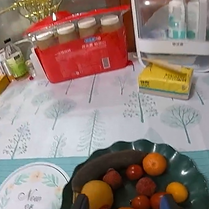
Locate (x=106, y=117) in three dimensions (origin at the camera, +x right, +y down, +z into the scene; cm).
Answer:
(0.5, 3.2, 46.0)

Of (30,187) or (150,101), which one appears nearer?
(30,187)

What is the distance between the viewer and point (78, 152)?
392 millimetres

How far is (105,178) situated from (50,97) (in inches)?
15.07

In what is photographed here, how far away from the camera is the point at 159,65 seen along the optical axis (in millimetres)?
475

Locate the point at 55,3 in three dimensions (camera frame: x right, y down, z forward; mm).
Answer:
(-202, -422, 687)

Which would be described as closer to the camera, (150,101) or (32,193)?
(32,193)

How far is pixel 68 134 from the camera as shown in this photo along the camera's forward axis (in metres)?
0.443

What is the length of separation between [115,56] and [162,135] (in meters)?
0.330

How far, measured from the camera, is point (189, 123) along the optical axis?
394mm

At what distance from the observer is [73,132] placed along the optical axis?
444 millimetres

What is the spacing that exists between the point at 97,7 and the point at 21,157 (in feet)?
2.046

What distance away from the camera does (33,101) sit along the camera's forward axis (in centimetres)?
60.8

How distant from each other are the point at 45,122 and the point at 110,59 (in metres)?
0.286

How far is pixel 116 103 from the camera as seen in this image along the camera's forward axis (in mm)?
498

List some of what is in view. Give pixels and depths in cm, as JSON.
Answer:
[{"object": "big yellow-orange fruit", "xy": [97, 196], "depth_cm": 25.2}, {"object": "blackened banana", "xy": [111, 160], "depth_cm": 31.5}]

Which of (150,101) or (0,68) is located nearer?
(150,101)

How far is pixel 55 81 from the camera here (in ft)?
2.158
